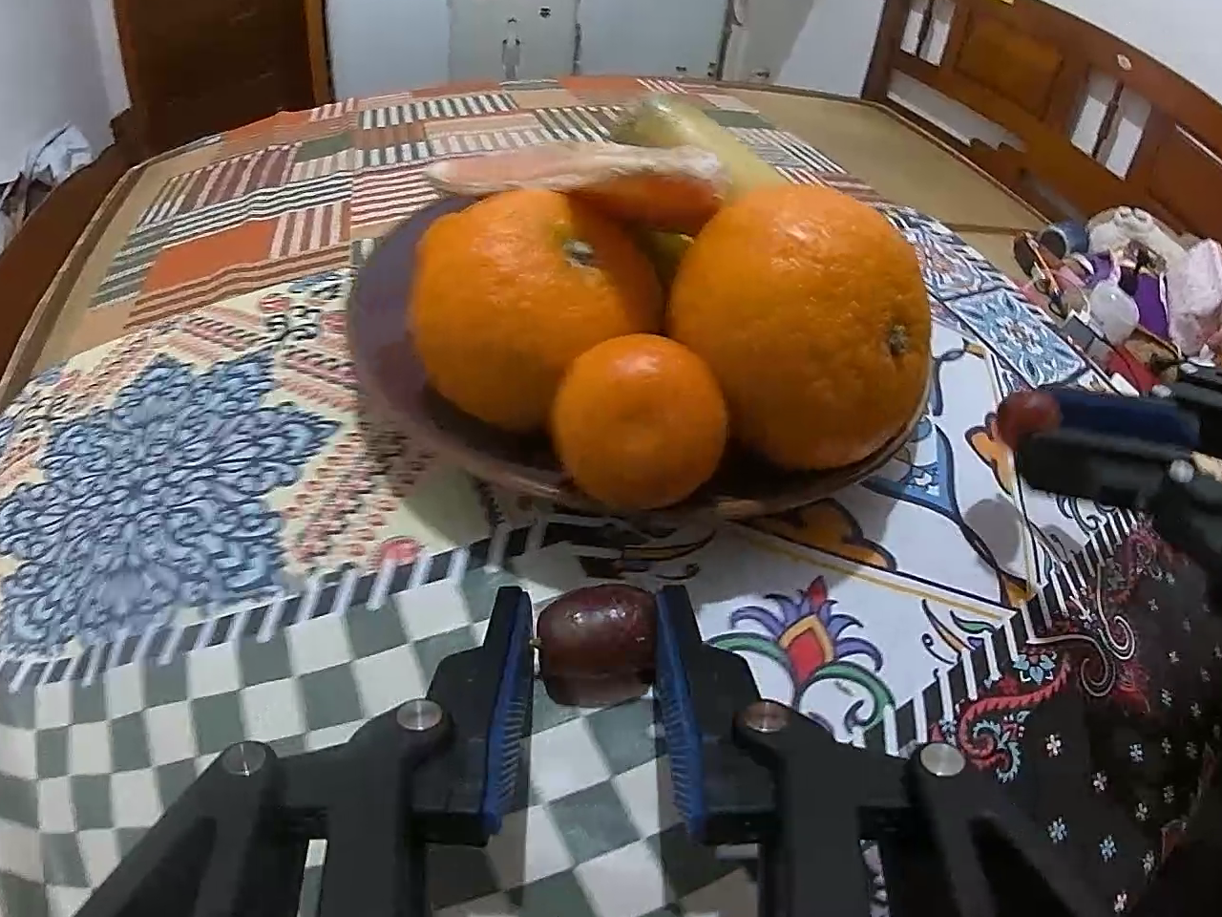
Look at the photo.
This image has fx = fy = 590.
The small mandarin has a depth from the camera of 105 millimeters.
To fit around the small mandarin, the fingers should spread 34 millimeters.
The dark plate sits 153 millimeters from the camera.
The vector from the small mandarin seen at column 639, row 418 to the dark red jujube seen at column 595, row 628 has a length of 42 millimeters.
The actual distance between the dark plate seen at column 395, row 374 and the patterned cloth seen at column 147, row 491 is close to 95 millimeters.
